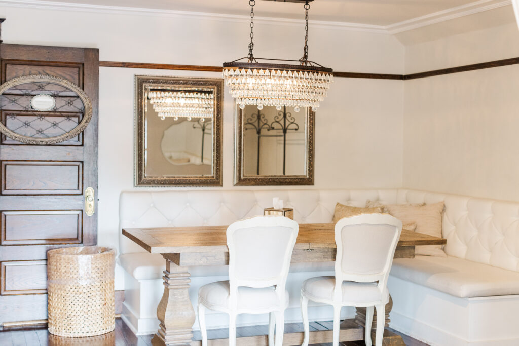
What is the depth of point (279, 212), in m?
4.016
